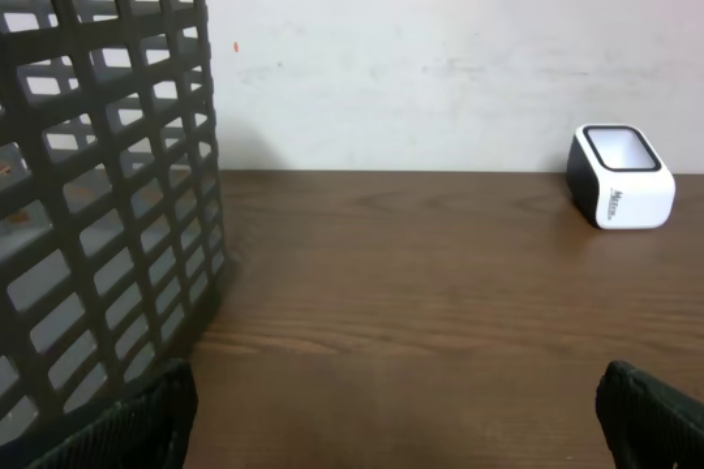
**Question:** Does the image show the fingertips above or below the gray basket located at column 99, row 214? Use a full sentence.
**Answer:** The fingertips appear below the gray basket located at column 99, row 214 in the image.

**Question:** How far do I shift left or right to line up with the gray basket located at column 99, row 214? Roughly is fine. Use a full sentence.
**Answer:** With respect to the gripper tips, the lateral displacement of the gray basket is 136 millimeters to the left.

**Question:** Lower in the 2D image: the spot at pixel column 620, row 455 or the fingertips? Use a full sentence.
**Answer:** In the 2D image, the spot at pixel column 620, row 455 appears lower than the fingertips.

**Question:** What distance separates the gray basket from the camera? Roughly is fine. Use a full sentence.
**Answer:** From the lens, the gray basket is about 194 millimeters away.

